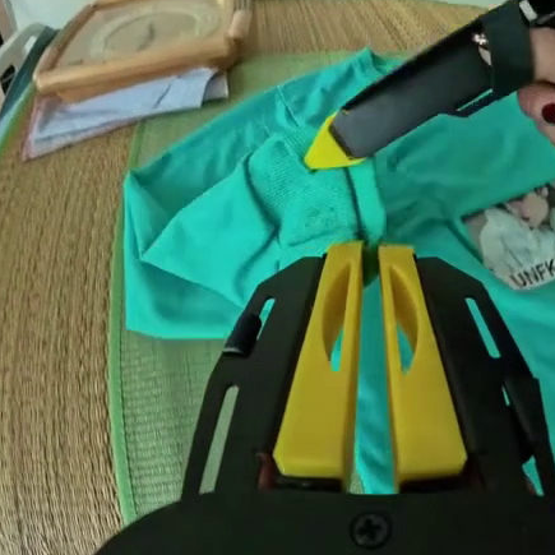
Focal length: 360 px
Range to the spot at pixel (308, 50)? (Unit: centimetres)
68.1 cm
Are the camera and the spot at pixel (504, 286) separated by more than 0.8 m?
no
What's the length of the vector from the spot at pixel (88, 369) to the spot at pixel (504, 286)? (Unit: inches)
20.2 in
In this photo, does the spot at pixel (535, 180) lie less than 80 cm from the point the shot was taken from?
yes
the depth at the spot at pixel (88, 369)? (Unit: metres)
0.397 m
